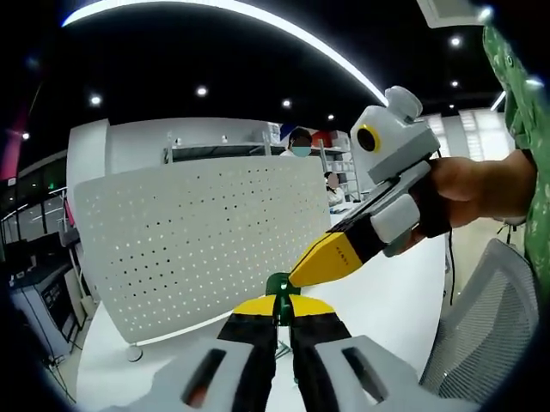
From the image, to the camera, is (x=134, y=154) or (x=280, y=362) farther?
(x=134, y=154)

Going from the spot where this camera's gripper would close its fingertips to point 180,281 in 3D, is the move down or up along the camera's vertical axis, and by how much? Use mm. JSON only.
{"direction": "down", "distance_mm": 99}

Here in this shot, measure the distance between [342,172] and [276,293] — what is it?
451.2 centimetres

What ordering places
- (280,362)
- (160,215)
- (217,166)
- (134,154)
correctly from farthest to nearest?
(134,154) → (217,166) → (160,215) → (280,362)

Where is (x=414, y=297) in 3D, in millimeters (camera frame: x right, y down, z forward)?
(300, 194, 286)

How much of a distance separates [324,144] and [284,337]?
16.378 feet

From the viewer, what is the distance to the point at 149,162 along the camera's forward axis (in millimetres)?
2129

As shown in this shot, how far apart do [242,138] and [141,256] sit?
10.758ft

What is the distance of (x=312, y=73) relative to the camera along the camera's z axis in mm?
2456

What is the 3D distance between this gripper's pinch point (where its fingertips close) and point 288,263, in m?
0.396

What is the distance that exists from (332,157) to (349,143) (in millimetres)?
802

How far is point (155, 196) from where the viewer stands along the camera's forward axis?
0.298 meters

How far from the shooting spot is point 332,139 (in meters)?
4.910

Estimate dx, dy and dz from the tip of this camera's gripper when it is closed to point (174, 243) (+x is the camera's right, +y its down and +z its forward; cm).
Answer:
(-21.1, 1.7, 19.5)

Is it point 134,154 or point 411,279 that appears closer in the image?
point 411,279

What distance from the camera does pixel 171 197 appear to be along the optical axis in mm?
319

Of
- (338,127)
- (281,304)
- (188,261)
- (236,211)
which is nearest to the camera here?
(281,304)

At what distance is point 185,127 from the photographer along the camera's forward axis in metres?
2.490

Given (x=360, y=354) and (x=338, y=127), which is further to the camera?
(x=338, y=127)

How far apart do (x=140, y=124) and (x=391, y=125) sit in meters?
3.197

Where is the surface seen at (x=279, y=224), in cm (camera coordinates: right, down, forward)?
(0.0, 3.9, 49.1)

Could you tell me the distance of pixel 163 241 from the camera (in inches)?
12.06

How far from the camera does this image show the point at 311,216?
22.45 inches

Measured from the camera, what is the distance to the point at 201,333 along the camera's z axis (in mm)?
310

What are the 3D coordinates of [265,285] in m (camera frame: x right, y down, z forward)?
(-0.039, 0.201, 0.456)

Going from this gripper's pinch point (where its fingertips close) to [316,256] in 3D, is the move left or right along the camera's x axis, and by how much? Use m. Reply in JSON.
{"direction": "right", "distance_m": 0.026}

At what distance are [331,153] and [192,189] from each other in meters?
4.584
